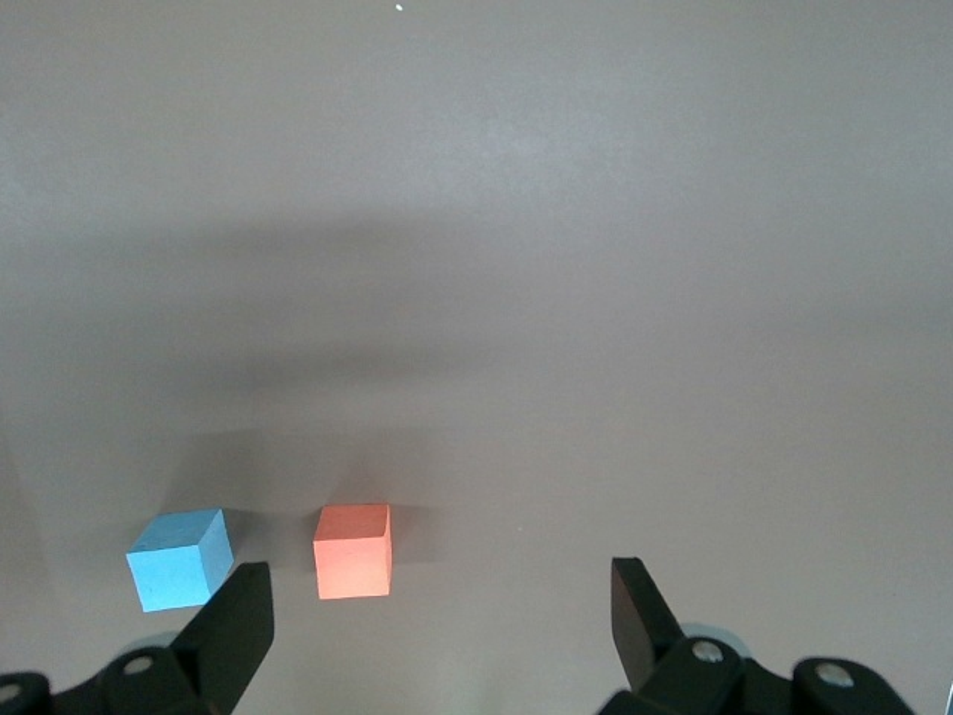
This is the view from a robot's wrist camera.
Q1. If I stand where the camera is, which way do I move my hand to go from the light blue block at (179, 560) to the orange cube at (353, 551), left or right?
A1. right

Q2. If the picture were mirrored vertically, on which side of the light blue block at (179, 560) would the orange cube at (353, 551) show up, right or left?
A2. right

